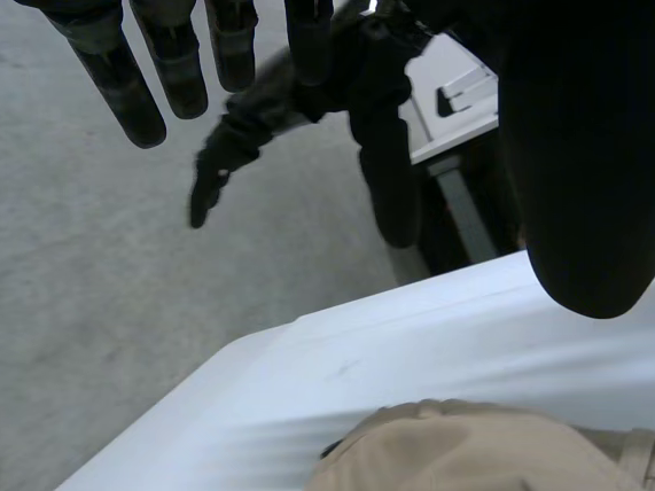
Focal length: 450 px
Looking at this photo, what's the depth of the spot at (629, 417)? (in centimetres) 27 centimetres from the camera.
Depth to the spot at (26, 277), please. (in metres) 0.63 metres, roughly.
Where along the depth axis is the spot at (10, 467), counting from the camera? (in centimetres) I'd estimate 55 centimetres.
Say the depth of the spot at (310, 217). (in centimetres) Around 131 centimetres.
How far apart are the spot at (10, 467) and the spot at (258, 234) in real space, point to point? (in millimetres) Around 661 millimetres, point to point.
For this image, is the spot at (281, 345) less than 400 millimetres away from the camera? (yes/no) No.
